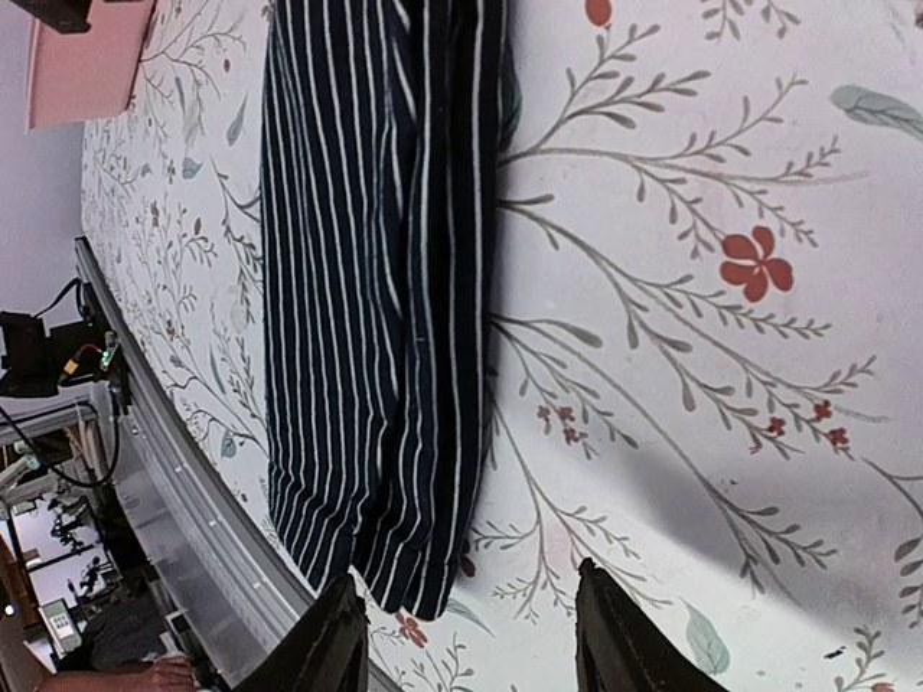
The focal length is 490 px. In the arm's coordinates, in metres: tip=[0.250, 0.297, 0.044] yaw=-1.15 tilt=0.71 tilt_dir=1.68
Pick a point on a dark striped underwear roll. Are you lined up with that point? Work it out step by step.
Dark striped underwear roll: at (382, 107)
Where the gripper would land if it went straight down: (559, 516)
Error right in the picture: about -0.049 m
Error up in the picture: about 0.106 m
Picture right, in the arm's axes = (cos(yaw), sin(yaw)) = (cos(-1.15), sin(-1.15)) = (0.408, -0.913)
Picture up, in the arm's axes = (-sin(yaw), cos(yaw)) = (0.913, 0.408)
Move = error right * picture right + error up * picture up = -0.049 * (0.408, -0.913) + 0.106 * (0.913, 0.408) = (0.077, 0.088) m
New position = tip + move = (0.250, 0.297) + (0.077, 0.088) = (0.327, 0.385) m
Distance to move = sqrt(0.077^2 + 0.088^2) = 0.117 m
Lined up (within 0.02 m)? 0.117 >= 0.02, so no
